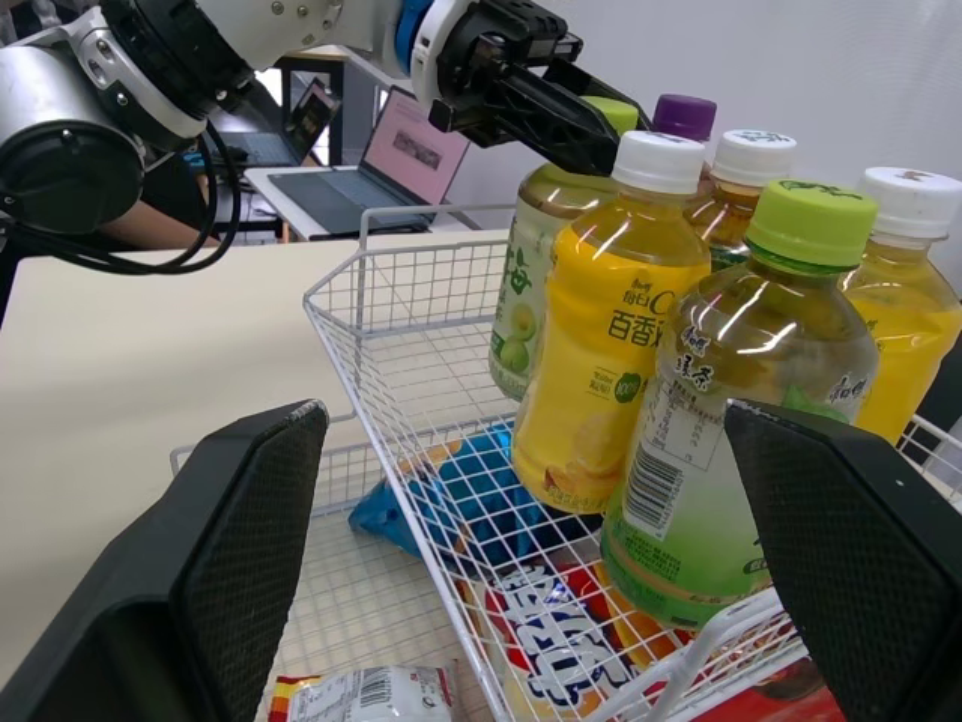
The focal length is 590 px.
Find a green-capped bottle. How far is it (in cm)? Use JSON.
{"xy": [770, 331], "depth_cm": 16.2}
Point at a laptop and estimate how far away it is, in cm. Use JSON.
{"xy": [409, 166], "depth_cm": 119.6}
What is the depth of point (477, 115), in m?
0.27
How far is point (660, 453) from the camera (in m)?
0.19
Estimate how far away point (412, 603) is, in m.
0.36
